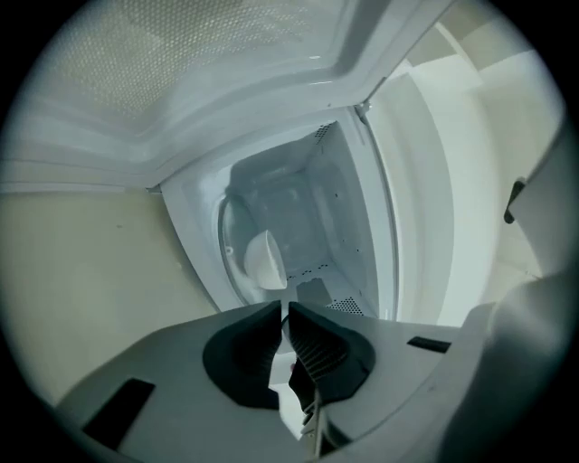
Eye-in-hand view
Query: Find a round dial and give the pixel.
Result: round dial not visible
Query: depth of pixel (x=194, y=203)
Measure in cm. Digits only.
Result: 13.2
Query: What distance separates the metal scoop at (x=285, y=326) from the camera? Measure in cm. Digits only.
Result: not in frame
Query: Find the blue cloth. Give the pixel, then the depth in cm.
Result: no blue cloth in view
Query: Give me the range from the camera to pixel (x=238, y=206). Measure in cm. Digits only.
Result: 25.5
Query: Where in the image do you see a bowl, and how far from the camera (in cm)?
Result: (x=265, y=261), 17.6 centimeters
